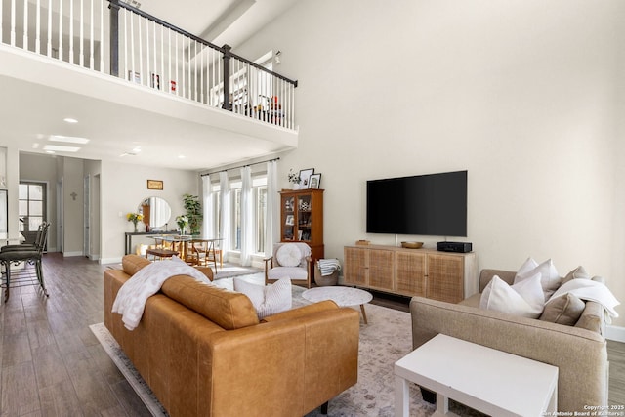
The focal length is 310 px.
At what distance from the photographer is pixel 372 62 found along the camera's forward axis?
4.98 metres

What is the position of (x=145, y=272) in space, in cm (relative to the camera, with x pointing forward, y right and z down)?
(208, -113, 44)

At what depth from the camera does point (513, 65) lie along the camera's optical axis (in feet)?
11.7

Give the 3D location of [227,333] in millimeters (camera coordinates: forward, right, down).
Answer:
(1330, -372, 544)

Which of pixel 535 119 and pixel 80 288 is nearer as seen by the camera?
pixel 535 119

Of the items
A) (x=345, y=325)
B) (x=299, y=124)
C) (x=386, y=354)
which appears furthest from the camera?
(x=299, y=124)

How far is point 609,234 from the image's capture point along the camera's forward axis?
2.98 metres

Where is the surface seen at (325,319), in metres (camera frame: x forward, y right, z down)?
(1.65, 0.07, 0.60)

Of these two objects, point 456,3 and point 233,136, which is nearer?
point 456,3

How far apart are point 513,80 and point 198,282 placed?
4006 millimetres

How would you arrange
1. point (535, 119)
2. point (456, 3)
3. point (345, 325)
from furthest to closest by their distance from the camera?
1. point (456, 3)
2. point (535, 119)
3. point (345, 325)

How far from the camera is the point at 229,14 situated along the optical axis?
6.55 meters

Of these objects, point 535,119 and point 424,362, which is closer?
point 424,362

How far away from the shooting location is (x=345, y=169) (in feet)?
17.5

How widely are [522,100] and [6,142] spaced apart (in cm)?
814

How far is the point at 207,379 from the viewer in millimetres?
1259

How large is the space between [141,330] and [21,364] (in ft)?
4.37

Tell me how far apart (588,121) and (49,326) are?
5.92 metres

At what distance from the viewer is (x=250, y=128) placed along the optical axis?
5281 mm

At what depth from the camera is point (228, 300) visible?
1450 millimetres

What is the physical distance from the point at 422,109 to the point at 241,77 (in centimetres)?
440

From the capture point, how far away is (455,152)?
13.3ft

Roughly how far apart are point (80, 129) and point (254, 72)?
3.58 m
